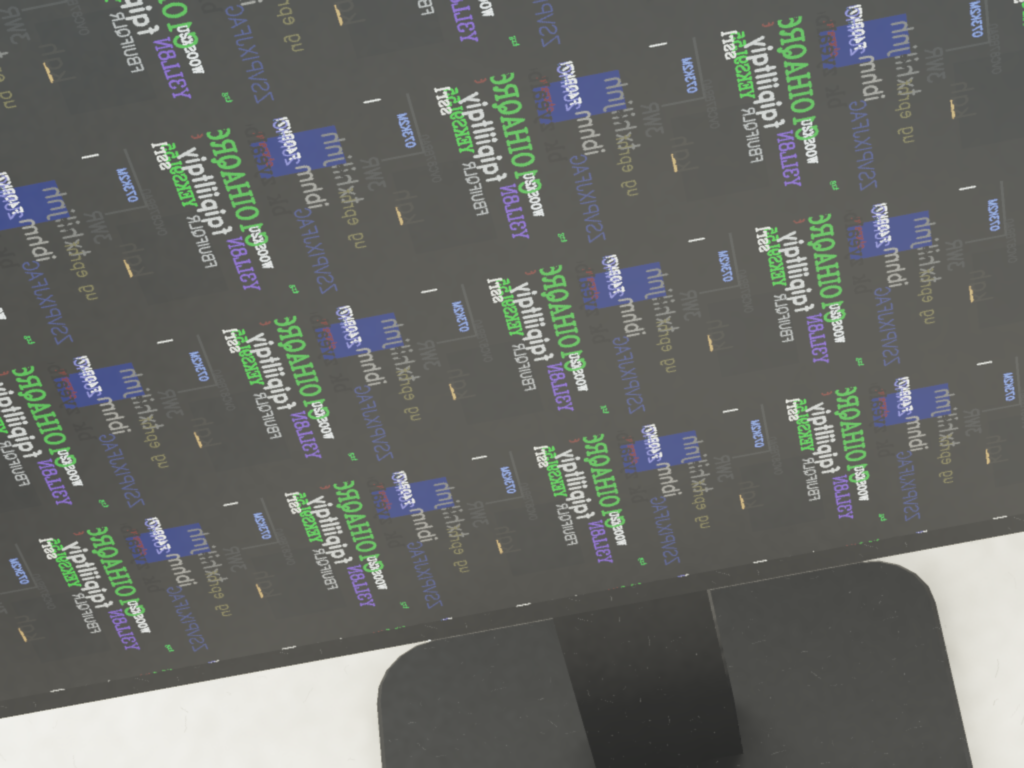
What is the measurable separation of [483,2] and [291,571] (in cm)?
25.8

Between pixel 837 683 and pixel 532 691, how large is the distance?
0.118 m

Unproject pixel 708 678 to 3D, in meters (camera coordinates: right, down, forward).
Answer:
(0.071, 0.107, 1.137)

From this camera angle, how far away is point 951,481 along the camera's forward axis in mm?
1046

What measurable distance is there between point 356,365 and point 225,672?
0.542 ft

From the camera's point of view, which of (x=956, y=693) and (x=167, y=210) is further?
(x=956, y=693)

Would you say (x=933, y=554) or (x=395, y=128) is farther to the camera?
(x=933, y=554)

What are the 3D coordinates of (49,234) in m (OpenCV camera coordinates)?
(-0.135, -0.044, 0.918)

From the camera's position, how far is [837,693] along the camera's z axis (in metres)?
1.185

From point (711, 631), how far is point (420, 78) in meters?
0.305

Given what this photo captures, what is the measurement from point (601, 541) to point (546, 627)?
0.596 feet

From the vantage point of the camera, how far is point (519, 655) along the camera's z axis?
1222mm

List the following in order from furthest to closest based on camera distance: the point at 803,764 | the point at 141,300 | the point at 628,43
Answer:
the point at 803,764, the point at 141,300, the point at 628,43

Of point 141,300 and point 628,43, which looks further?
point 141,300

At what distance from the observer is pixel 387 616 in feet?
3.522

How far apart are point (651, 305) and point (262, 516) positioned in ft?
0.505

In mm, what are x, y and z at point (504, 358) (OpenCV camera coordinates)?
(-2, -8, 978)

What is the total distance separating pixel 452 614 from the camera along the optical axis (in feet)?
3.531

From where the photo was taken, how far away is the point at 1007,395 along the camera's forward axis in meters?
1.015

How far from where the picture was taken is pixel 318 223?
3.034ft

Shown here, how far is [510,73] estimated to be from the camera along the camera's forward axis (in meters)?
0.886

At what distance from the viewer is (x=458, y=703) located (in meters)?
1.213

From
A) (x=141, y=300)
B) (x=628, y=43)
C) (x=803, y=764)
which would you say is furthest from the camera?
(x=803, y=764)
